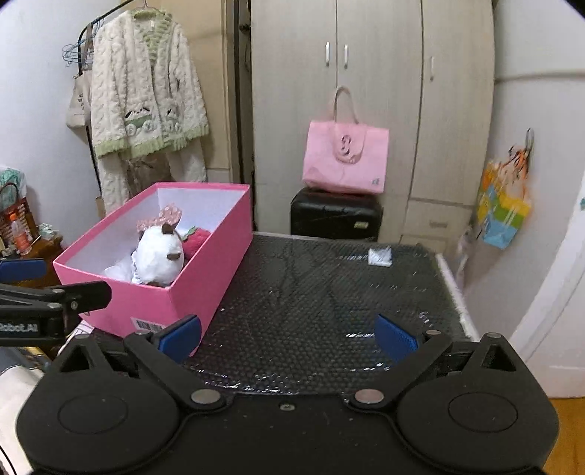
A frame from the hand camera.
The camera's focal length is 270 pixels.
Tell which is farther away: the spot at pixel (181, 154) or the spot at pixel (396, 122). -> The spot at pixel (181, 154)
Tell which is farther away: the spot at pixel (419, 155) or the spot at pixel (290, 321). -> The spot at pixel (419, 155)
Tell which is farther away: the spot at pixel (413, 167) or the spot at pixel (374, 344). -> The spot at pixel (413, 167)
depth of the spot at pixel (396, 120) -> Around 100.7cm
